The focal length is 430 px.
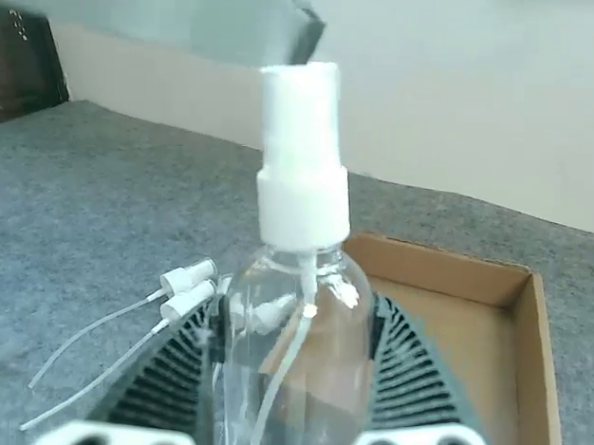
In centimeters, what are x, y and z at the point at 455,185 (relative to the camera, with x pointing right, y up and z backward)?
(17.5, 4.1, -46.7)

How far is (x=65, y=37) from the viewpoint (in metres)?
0.66

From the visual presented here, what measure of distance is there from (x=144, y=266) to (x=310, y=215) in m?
0.31

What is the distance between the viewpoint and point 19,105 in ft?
2.26

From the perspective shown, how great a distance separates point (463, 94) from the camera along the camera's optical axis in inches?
16.61

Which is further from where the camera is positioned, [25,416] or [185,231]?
[185,231]

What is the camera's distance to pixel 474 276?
1.076 ft

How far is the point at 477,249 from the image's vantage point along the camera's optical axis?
15.74 inches

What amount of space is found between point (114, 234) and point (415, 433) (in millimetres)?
398

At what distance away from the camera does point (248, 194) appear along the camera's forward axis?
1.592 feet

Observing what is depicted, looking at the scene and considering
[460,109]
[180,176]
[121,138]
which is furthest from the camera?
[121,138]

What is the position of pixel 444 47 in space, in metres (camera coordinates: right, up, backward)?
(0.143, 0.169, -0.412)

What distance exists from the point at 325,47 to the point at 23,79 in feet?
1.66

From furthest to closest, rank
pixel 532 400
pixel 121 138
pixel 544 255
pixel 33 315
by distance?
1. pixel 121 138
2. pixel 544 255
3. pixel 33 315
4. pixel 532 400

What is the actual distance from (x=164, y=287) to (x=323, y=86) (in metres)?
0.28

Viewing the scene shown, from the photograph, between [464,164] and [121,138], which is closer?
[464,164]

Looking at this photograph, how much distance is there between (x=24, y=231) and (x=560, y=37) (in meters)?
0.52

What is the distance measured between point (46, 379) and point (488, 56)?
442 millimetres

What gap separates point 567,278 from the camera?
36.5 centimetres

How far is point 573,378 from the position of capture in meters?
0.28

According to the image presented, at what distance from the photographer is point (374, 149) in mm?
495

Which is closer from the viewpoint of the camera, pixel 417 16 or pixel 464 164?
pixel 417 16

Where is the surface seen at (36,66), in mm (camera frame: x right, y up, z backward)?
(-410, 245, -684)
